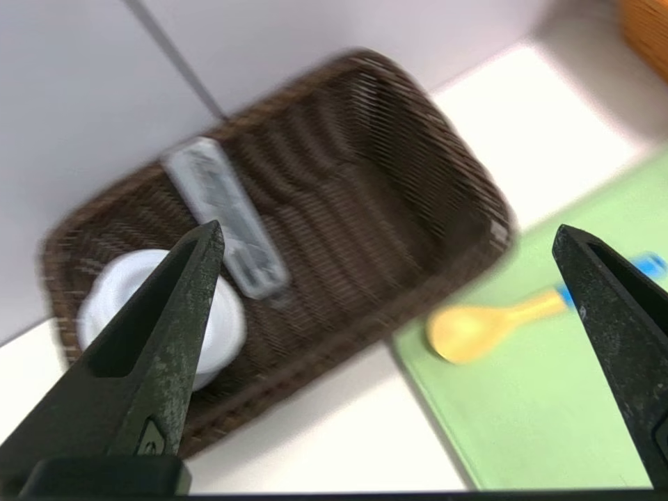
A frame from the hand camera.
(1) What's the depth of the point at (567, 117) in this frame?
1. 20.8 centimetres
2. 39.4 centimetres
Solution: 2
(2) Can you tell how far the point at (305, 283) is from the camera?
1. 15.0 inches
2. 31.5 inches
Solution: 1
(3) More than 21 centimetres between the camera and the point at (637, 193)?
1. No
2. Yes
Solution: 2
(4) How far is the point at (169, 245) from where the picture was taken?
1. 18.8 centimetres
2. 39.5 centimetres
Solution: 2
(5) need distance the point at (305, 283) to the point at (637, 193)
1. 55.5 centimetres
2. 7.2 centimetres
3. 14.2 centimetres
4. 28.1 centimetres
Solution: 4
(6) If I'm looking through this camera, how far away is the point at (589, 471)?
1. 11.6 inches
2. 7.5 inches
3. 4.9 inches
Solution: 1
